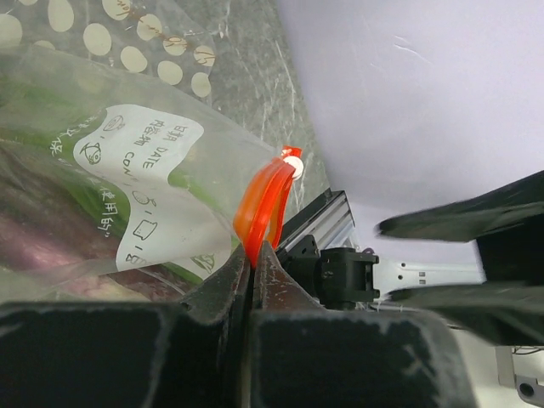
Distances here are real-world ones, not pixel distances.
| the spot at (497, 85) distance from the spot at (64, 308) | 26.9 in |
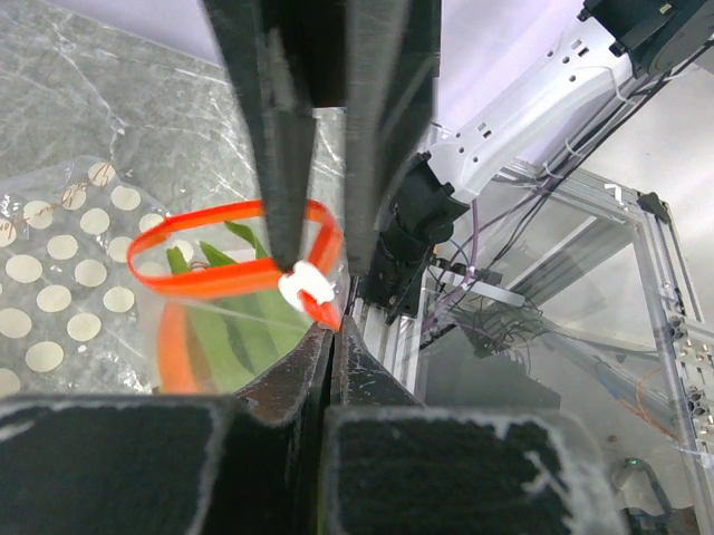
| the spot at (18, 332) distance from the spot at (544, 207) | 32.8 in |
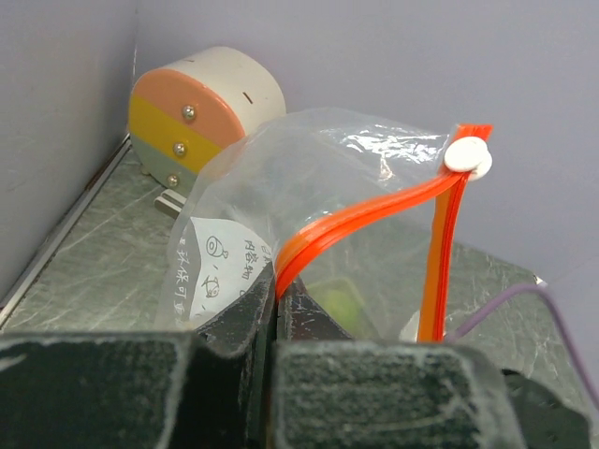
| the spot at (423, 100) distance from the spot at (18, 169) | 26.1 in |
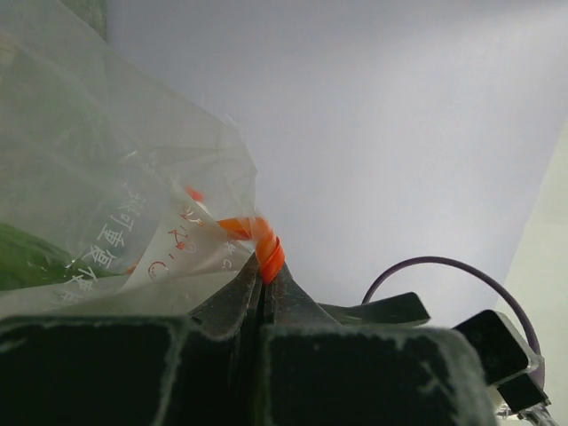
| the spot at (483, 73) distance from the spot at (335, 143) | 11.9 in |
